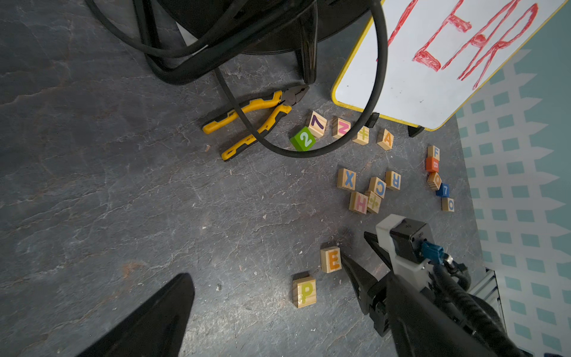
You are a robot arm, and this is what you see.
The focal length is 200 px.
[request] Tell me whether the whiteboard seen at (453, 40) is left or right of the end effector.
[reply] right
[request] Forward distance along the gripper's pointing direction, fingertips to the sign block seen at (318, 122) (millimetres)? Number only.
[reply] 259
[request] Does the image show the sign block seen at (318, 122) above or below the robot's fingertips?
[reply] above
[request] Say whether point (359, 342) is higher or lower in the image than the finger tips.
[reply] lower
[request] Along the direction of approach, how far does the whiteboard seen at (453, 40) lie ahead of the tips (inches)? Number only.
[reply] 12.0
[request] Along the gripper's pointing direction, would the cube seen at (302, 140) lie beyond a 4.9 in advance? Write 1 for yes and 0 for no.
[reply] 1
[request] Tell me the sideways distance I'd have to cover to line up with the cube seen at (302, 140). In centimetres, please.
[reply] right by 2.1
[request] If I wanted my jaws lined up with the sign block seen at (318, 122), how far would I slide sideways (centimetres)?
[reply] right by 4.9
